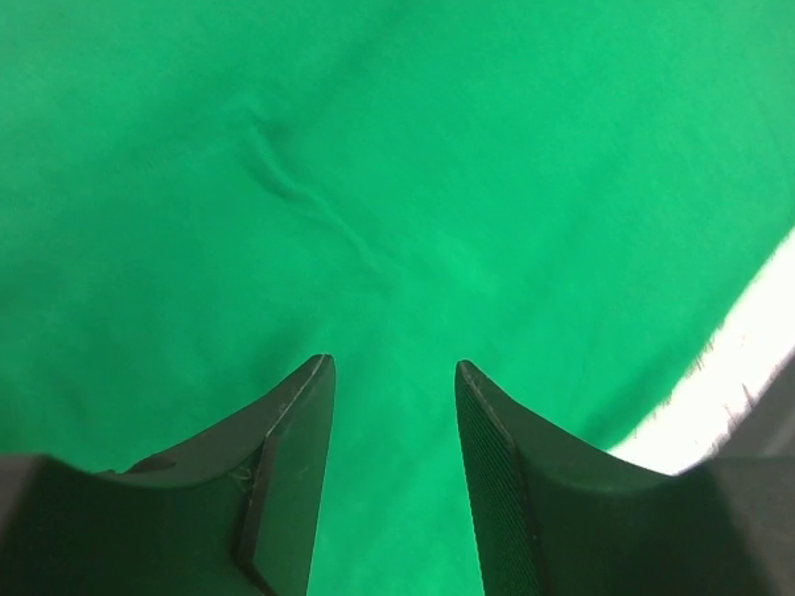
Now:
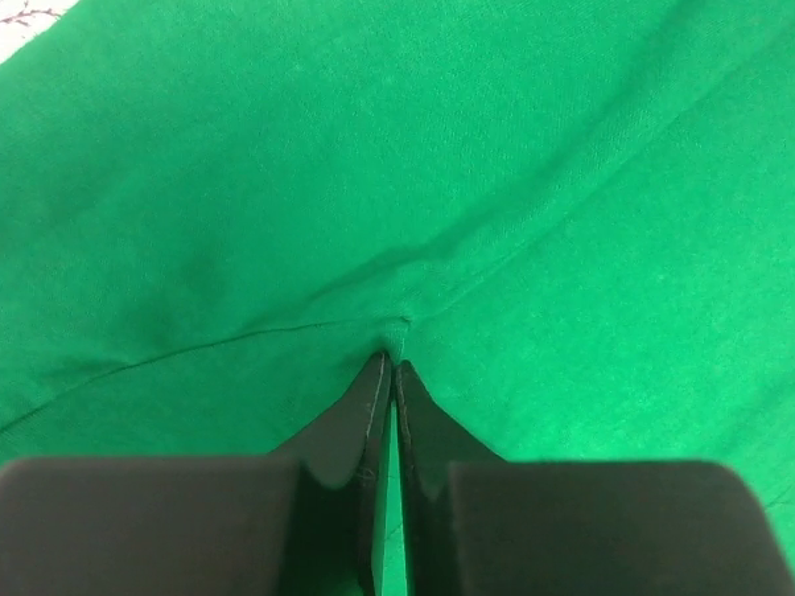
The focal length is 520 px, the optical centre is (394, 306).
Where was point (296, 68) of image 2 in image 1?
out of view
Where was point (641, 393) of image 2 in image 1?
[495, 198]
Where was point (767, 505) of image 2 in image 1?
[629, 296]
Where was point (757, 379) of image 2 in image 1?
[587, 180]
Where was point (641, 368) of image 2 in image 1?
[488, 175]
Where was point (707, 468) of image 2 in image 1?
on the gripper
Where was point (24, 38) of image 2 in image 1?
out of view
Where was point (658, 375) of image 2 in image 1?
[505, 181]
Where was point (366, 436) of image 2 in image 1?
on the gripper
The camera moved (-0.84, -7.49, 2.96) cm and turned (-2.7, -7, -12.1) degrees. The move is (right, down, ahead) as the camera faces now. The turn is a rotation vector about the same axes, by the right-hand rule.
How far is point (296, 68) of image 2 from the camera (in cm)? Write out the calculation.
Same point in image 1: out of view, so can't triangulate
Estimated depth ≈ 12.3 cm
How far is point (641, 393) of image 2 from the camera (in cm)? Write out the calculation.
Same point in image 1: (495, 198)
Lens distortion: small
Without the rotation = (495, 198) rotated by (2.7, 7, 12.1) degrees = (588, 200)
Parallax in y = 200 - 393 = -193 px
Pixels from centre = 200 - 306 = -106 px
Depth = (focal length × move down - pixels from centre × move ahead) / parallax = (520 × (-7.49) - (-106) × 2.96) / (-193) = (-3894.8 - (-313.76)) / (-193) = -3581.04 / (-193) = 18.6 cm
